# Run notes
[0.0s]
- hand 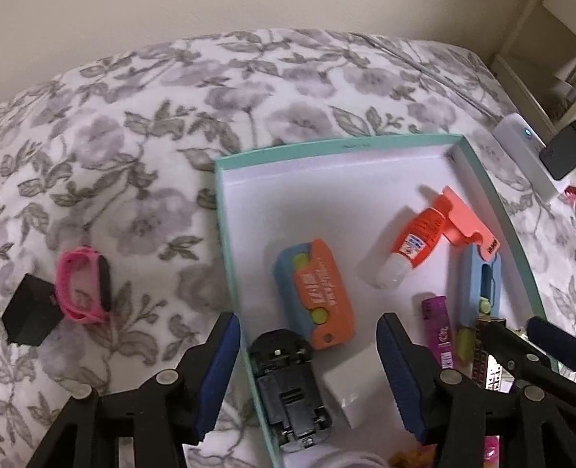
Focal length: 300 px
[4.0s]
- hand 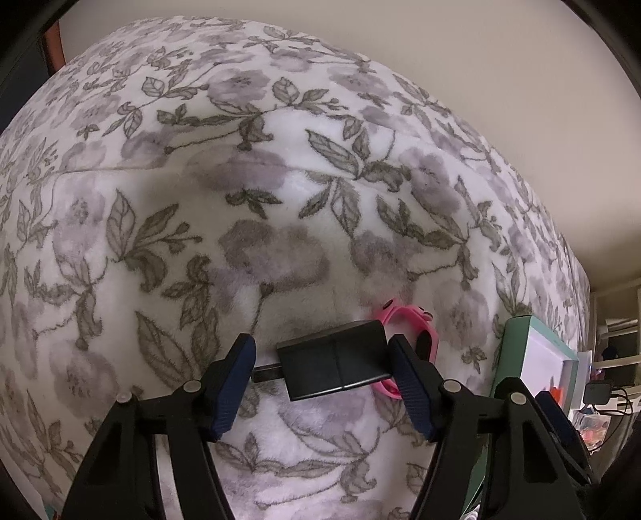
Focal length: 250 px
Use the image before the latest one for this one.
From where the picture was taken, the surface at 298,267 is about 0.191 m away.
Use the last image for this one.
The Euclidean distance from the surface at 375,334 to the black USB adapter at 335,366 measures 0.024 m.
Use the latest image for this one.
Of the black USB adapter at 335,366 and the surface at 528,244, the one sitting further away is the surface at 528,244.
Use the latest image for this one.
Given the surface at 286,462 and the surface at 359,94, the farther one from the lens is the surface at 359,94.
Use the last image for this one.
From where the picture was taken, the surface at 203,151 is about 0.153 m away.
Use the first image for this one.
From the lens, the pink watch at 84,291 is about 0.198 m away.
